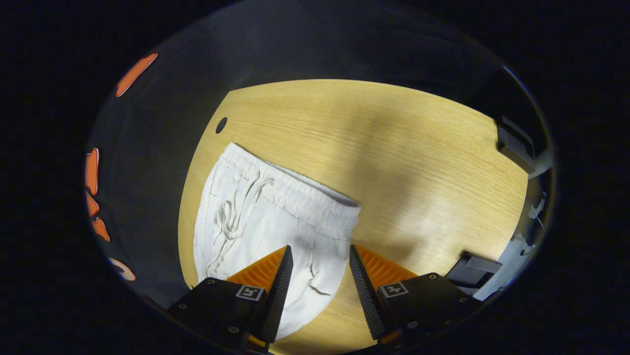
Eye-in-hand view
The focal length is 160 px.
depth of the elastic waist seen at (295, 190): 195 mm.
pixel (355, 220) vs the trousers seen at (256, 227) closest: Pixel (355, 220).
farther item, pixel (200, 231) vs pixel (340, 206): Pixel (200, 231).
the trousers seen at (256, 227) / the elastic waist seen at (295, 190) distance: 88 mm.
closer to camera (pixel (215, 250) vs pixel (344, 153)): Pixel (344, 153).
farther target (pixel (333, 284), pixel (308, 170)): Pixel (308, 170).
